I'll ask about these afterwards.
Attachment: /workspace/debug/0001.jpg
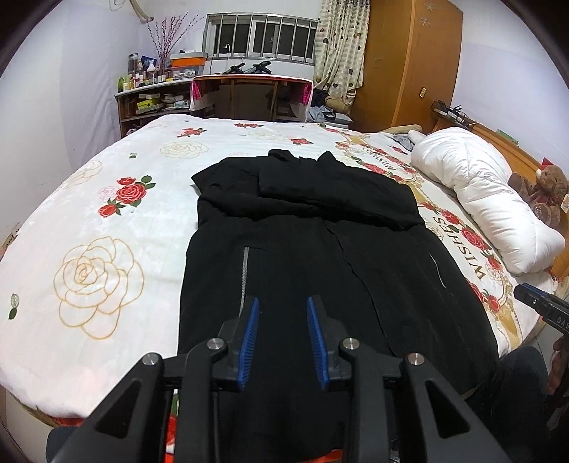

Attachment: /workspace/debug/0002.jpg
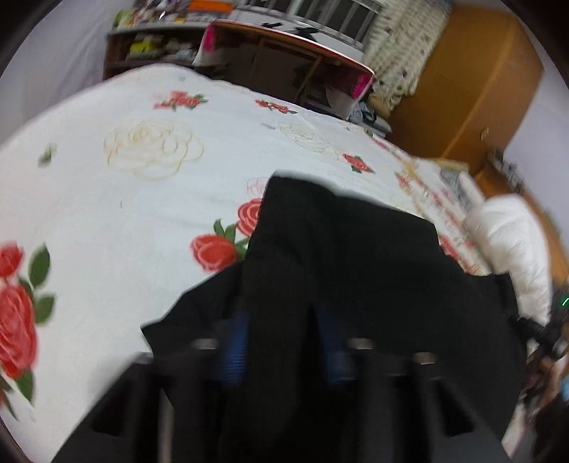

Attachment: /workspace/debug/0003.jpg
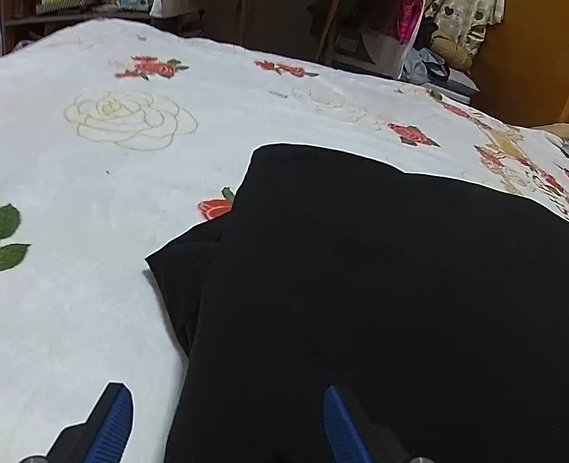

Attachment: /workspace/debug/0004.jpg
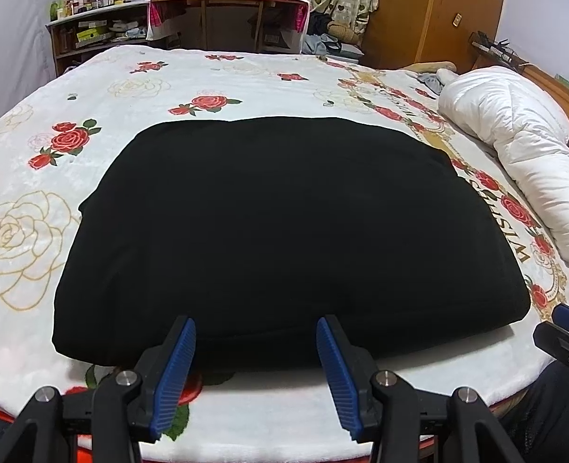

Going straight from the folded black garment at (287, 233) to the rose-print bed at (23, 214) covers 37.1 centimeters.
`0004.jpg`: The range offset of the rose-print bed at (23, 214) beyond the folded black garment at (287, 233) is 4.7 centimeters.
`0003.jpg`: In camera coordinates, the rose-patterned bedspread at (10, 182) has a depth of 30.7 centimeters.
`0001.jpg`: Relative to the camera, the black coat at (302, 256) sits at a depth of 30.0 centimeters.
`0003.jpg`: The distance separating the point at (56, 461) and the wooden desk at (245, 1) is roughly 154.4 centimeters.
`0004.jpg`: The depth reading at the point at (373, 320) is 21.7 centimeters.
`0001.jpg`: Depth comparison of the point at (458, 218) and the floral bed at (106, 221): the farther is the point at (458, 218).
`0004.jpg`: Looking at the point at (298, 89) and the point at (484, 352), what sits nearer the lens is the point at (484, 352).
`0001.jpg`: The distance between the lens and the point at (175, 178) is 51.5 centimeters.
